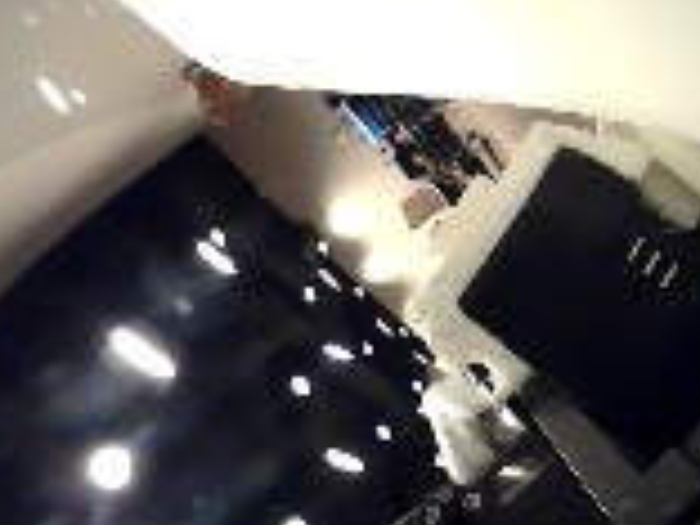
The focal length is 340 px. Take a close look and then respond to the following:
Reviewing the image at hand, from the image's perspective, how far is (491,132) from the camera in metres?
3.418

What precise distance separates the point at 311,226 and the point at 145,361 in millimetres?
4441

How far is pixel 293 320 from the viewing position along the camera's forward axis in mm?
5097

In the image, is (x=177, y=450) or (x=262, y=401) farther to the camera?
(x=262, y=401)

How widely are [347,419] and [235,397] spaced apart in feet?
5.928

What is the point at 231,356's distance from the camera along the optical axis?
12.867 feet

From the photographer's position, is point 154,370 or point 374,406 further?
point 374,406

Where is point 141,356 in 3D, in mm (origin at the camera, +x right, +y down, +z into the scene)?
(-1811, 851, 2674)

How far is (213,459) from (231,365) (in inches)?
44.03

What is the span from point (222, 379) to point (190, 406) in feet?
1.736

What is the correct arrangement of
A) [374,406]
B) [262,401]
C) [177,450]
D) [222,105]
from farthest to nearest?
[374,406]
[262,401]
[177,450]
[222,105]

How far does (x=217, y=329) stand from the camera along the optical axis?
3.973 meters

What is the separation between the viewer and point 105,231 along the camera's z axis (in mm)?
3482

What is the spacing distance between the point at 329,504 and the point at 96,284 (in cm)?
357.1

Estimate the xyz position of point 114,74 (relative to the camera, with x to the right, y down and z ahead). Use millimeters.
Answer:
(-1182, -893, 1315)

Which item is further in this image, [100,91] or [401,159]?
[401,159]

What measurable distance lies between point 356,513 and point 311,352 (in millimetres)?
2307

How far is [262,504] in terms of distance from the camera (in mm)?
3054

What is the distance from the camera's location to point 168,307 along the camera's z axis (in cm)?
362.3

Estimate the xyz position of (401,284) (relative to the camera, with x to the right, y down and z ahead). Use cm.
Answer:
(108.3, 48.7, 714.0)

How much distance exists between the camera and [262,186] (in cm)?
628.7

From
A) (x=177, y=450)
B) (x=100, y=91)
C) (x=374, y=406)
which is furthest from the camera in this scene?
(x=374, y=406)

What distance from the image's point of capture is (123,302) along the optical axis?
10.534 ft
